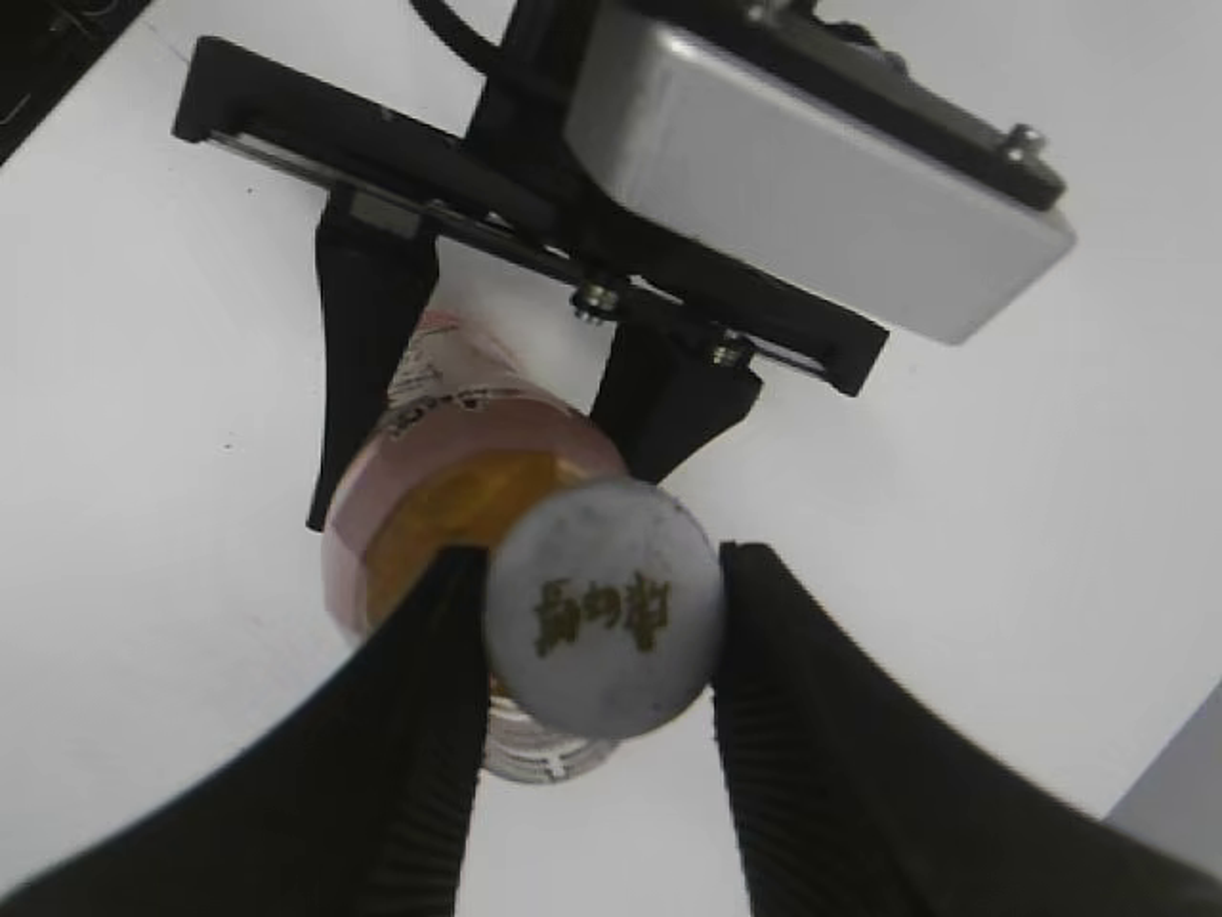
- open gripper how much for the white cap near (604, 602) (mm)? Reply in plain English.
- 27 millimetres
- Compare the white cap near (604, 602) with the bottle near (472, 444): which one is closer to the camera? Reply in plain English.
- Looks like the white cap.
